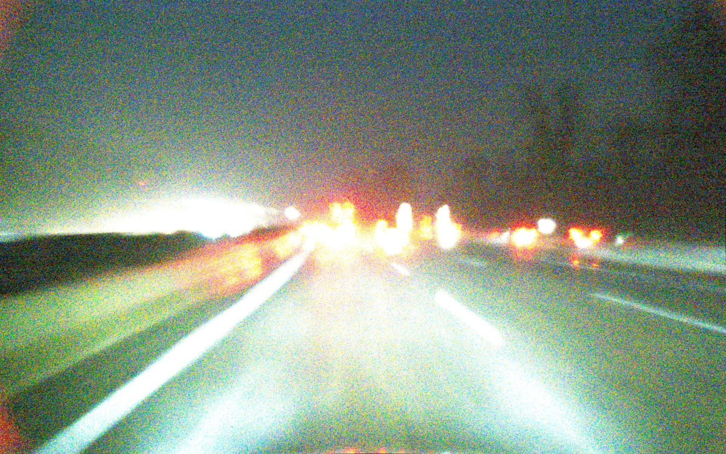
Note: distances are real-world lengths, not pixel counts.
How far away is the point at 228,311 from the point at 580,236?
39.4 m

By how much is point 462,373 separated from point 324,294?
707 centimetres

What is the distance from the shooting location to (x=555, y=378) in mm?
6141

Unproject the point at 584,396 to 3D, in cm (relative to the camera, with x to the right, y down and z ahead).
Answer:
(194, 149, 552)

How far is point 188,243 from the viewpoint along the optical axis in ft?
51.7

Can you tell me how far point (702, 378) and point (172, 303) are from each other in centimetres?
820

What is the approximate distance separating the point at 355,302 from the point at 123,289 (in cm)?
467

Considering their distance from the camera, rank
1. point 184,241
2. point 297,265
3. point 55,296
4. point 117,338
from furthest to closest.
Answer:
point 297,265 → point 184,241 → point 117,338 → point 55,296

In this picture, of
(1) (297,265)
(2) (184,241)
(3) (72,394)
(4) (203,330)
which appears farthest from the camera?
(1) (297,265)

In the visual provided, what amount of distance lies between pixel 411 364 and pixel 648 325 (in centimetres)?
465

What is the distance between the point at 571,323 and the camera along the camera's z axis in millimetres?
9579

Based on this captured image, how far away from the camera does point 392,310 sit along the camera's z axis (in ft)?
35.3

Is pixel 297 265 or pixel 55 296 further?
pixel 297 265

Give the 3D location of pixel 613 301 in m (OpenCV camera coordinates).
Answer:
(5.14, 1.56, 12.82)

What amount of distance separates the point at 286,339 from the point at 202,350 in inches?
42.7

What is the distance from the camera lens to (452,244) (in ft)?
231

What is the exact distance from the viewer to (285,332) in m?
8.52

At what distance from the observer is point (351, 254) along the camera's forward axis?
3293cm

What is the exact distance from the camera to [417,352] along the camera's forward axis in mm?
7257

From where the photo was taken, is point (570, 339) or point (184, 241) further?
point (184, 241)

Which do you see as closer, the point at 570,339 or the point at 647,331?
the point at 570,339

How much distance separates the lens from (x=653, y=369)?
6.58 metres

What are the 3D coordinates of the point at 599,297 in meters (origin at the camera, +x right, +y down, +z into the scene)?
(4.97, 1.53, 13.18)
